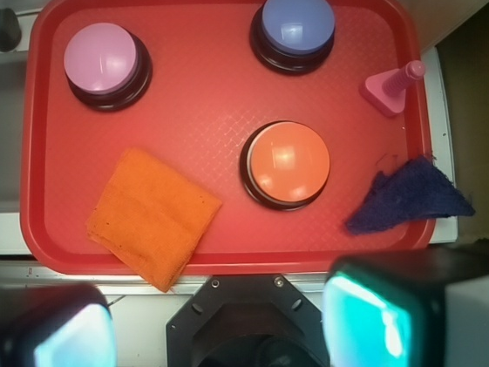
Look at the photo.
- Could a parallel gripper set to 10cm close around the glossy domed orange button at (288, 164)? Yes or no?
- yes
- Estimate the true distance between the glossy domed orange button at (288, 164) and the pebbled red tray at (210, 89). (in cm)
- 11.4cm
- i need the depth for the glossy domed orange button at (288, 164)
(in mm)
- 255mm
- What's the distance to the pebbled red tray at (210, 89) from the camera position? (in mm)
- 291mm
